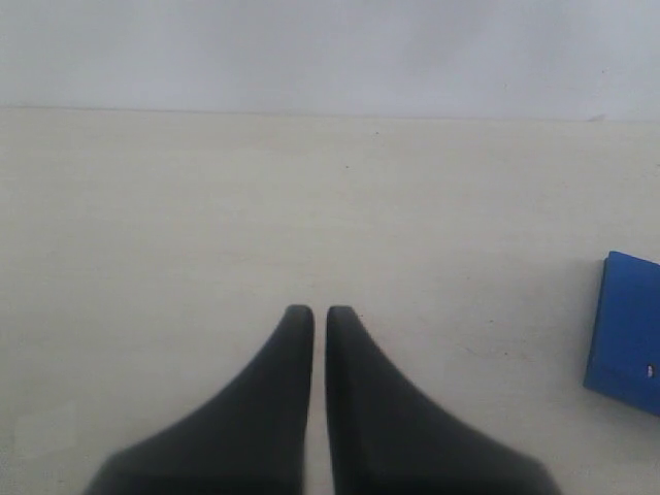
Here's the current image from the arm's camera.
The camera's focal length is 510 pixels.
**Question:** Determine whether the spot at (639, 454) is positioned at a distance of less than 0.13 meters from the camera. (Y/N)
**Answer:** N

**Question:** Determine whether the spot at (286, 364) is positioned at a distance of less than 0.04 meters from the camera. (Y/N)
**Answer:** N

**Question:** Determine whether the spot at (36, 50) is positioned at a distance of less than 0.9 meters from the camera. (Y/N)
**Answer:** Y

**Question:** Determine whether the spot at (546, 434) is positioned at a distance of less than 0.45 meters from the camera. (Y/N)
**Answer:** Y

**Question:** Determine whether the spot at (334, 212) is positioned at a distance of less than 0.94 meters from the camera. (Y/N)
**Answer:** Y

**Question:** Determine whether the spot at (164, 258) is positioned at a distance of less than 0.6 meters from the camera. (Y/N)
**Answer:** Y

